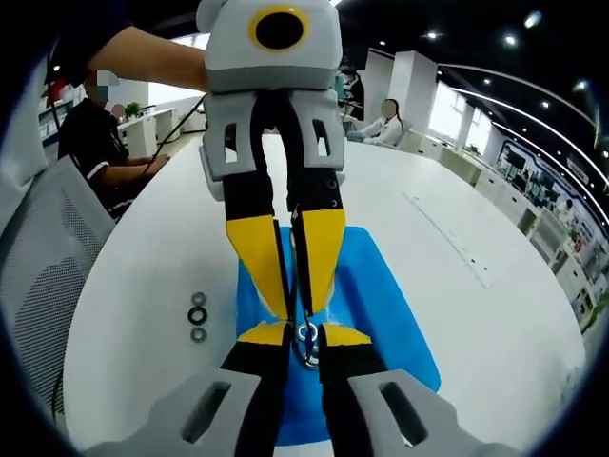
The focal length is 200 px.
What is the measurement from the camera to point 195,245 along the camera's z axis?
0.224m

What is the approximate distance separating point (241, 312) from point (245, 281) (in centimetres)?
2.8

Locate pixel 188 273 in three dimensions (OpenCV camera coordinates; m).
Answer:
(-0.127, 0.044, 0.190)

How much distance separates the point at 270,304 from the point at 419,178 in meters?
0.642

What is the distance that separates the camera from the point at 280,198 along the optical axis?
0.332 m

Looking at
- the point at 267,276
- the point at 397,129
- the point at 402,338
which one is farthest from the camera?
the point at 397,129

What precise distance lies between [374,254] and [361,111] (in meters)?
2.585

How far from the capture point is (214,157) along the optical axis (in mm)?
88

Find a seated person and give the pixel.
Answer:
(90,123)

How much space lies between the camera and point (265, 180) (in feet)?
0.298

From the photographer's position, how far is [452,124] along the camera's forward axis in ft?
11.450

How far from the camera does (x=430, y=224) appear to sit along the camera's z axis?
1.116 ft

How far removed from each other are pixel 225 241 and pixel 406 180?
1.651 feet

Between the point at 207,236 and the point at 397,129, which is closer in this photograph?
the point at 207,236

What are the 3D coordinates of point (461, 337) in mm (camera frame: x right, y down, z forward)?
(180, 121, 158)

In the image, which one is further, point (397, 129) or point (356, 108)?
point (356, 108)

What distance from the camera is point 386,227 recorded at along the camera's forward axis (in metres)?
0.308

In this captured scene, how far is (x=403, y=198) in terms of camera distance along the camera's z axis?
40.7 cm
